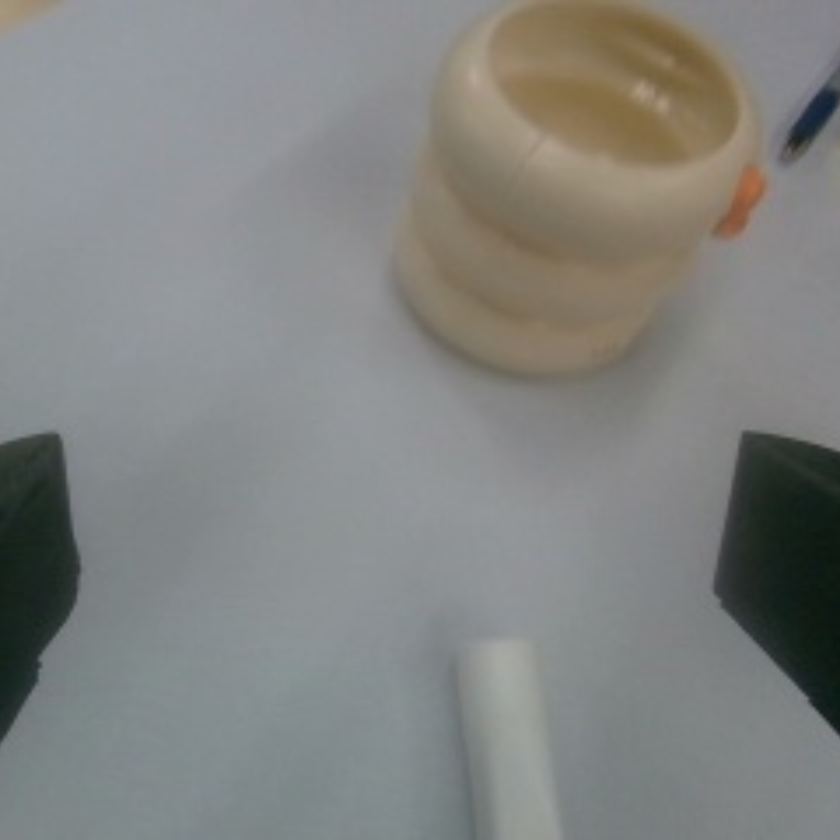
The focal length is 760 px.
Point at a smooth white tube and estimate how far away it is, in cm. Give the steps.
Position in the image: (505, 740)
Edge pixels: (468, 747), (548, 736)
Size in the image = sqrt((548 - 468)^2 + (747 - 736)^2) = 81 px
Real size: about 2.3 cm
Distance from the camera = focal length * real size / size in the image = 760 * 2.3 / 81 = 21.6 cm
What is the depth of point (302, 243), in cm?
31.1
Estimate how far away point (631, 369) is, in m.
0.30
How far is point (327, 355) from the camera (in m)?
0.29
